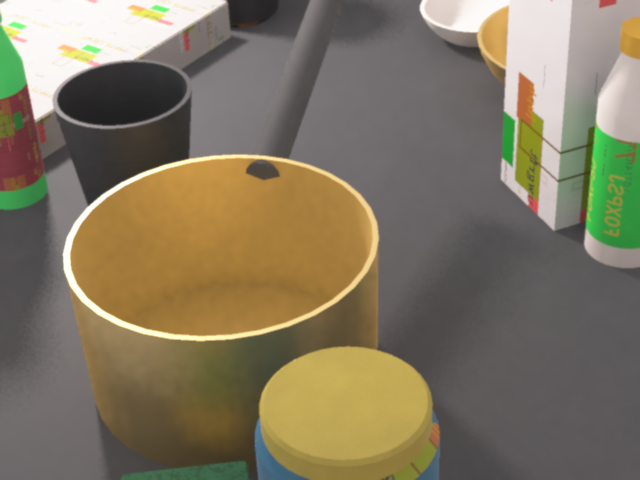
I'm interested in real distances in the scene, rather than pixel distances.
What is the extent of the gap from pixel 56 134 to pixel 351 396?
1.488ft

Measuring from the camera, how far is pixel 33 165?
35.23 inches

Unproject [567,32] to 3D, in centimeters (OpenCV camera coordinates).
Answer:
(14.8, -12.4, 77.1)

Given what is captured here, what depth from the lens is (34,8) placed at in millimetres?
1089

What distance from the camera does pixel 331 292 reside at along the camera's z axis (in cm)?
79.2

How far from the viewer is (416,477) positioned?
1.873 ft

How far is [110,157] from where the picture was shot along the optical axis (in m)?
0.805

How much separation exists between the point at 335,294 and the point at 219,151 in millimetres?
209

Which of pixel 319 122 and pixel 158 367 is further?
pixel 319 122

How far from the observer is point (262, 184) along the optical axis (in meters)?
0.774

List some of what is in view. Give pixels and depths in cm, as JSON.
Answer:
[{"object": "cup", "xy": [118, 105], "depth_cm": 87.1}, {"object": "bowl", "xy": [459, 18], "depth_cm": 110.1}]

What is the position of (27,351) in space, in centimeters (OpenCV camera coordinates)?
(-17.6, 6.7, 77.7)

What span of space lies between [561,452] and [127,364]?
235 millimetres

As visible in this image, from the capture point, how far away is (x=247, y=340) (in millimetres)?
634

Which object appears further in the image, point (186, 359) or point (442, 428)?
point (442, 428)

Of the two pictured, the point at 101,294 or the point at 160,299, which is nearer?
the point at 101,294

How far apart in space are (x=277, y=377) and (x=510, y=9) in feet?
1.123

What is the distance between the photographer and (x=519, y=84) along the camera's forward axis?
0.843 metres
